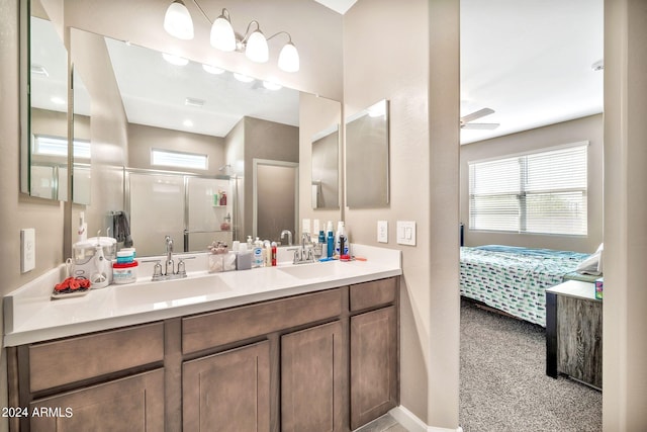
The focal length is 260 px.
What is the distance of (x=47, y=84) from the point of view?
0.95 meters

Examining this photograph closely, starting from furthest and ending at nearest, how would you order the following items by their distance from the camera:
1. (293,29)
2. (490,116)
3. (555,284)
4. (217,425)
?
(490,116), (555,284), (293,29), (217,425)

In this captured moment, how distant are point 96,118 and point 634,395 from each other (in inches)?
111

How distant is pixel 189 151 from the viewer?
149cm

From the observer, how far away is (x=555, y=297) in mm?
1961

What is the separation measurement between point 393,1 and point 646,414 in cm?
246

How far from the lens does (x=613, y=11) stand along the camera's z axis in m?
1.24

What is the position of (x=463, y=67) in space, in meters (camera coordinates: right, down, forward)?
(1.46, -1.55, 2.76)

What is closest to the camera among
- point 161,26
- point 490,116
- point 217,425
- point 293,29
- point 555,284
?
point 217,425

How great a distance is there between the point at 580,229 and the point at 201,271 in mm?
5426

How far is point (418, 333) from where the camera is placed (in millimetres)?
1453

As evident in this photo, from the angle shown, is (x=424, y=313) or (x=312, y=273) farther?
(x=312, y=273)

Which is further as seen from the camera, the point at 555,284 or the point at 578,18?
the point at 555,284

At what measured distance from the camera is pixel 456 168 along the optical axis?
1.44 metres

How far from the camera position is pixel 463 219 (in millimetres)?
5660

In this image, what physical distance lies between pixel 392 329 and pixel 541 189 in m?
4.67

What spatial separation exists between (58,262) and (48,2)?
1.01m

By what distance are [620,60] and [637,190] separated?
60cm

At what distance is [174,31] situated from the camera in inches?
51.8

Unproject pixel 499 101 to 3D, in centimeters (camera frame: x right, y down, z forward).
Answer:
(238, -154, 357)

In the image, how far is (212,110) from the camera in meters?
1.58

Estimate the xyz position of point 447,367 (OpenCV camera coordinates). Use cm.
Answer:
(66, 81, 141)

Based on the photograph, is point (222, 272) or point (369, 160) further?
point (369, 160)
